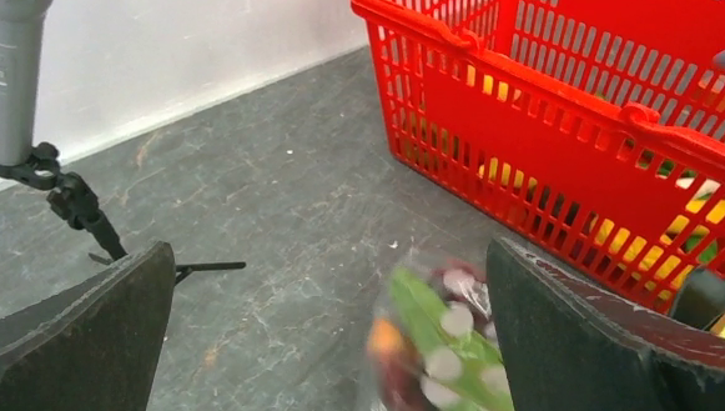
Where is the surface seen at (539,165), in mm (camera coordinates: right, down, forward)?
(164, -37, 508)

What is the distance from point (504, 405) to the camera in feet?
1.29

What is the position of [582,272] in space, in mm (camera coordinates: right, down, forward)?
(231, 71, 585)

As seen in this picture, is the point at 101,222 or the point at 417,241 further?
the point at 417,241

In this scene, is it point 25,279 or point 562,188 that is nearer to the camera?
point 562,188

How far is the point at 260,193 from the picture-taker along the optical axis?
2.220ft

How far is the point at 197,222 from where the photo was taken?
649mm

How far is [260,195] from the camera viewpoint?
673mm

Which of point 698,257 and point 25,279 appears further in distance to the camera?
point 25,279

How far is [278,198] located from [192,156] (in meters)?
0.15

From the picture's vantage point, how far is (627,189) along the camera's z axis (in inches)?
17.82

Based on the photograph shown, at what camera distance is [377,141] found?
2.380 feet

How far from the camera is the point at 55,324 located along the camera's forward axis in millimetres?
89

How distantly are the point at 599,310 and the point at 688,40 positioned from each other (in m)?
0.65

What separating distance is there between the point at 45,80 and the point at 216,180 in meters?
0.25

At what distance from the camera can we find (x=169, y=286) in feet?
0.48

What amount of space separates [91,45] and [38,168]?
1.026ft

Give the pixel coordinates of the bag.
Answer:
(439,385)
